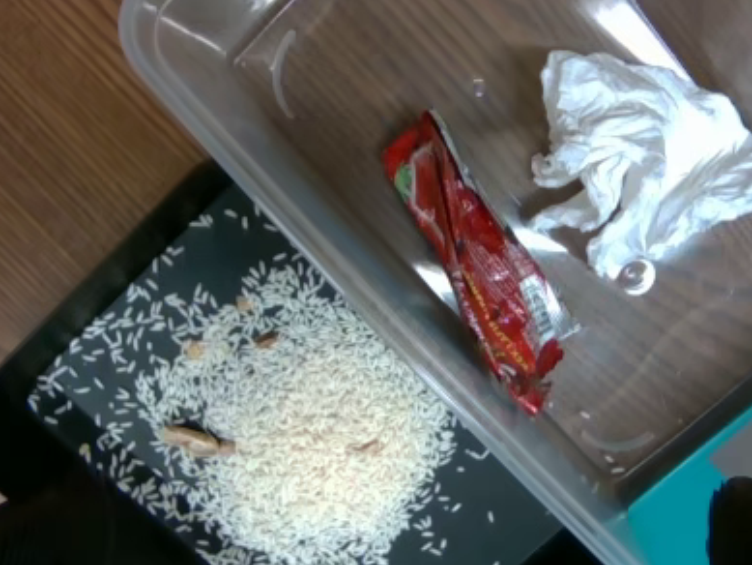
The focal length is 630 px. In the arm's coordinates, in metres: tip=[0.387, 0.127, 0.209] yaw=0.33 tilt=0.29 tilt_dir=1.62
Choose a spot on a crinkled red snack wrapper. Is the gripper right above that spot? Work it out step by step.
Crinkled red snack wrapper: pixel (517, 318)
Spot straight below the gripper: (383, 312)
Error right in the picture ≈ 0.063 m
Error up in the picture ≈ -0.019 m
Picture right, in the arm's axes = (cos(yaw), sin(yaw)) = (cos(0.33), sin(0.33)) = (0.946, 0.324)
Picture up, in the arm's axes = (-sin(yaw), cos(yaw)) = (-0.324, 0.946)
Move = error right × picture right + error up × picture up = 0.063 × (0.946, 0.324) + (-0.019) × (-0.324, 0.946) = (0.066, 0.002) m
Goal = tip + move = (0.387, 0.127) + (0.066, 0.002) = (0.453, 0.129) m
Distance to move = √(0.066² + 0.002²) = 0.066 m
Lined up (within 0.02 m)? 0.066 ≥ 0.02, so no
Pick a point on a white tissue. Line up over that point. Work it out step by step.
White tissue: pixel (664, 153)
Spot straight below the gripper: (383, 312)
Error right in the picture ≈ 0.110 m
Error up in the picture ≈ 0.056 m
Picture right, in the arm's axes = (cos(yaw), sin(yaw)) = (cos(0.33), sin(0.33)) = (0.946, 0.324)
Picture up, in the arm's axes = (-sin(yaw), cos(yaw)) = (-0.324, 0.946)
Move = error right × picture right + error up × picture up = 0.110 × (0.946, 0.324) + 0.056 × (-0.324, 0.946) = (0.086, 0.089) m
Goal = tip + move = (0.387, 0.127) + (0.086, 0.089) = (0.473, 0.216) m
Distance to move = √(0.086² + 0.089²) = 0.124 m
Already lined up (within 0.02 m)? 0.124 ≥ 0.02, so no
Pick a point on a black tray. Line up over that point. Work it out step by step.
Black tray: pixel (22, 446)
Spot straight below the gripper: (383, 312)
Error right in the picture ≈ -0.170 m
Error up in the picture ≈ -0.083 m
Picture right, in the arm's axes = (cos(yaw), sin(yaw)) = (cos(0.33), sin(0.33)) = (0.946, 0.324)
Picture up, in the arm's axes = (-sin(yaw), cos(yaw)) = (-0.324, 0.946)
Move = error right × picture right + error up × picture up = -0.170 × (0.946, 0.324) + (-0.083) × (-0.324, 0.946) = (-0.134, -0.134) m
Goal = tip + move = (0.387, 0.127) + (-0.134, -0.134) = (0.253, -0.007) m
Distance to move = √((-0.134)² + (-0.134)²) = 0.190 m
Already lined up (within 0.02 m)? 0.190 ≥ 0.02, so no
